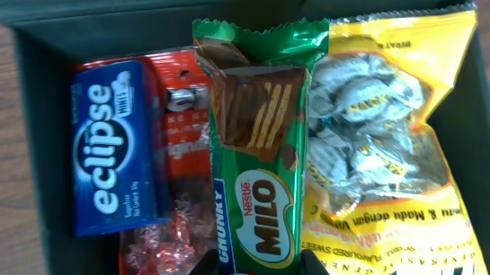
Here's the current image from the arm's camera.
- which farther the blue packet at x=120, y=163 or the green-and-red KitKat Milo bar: blue packet
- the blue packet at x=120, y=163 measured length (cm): 8
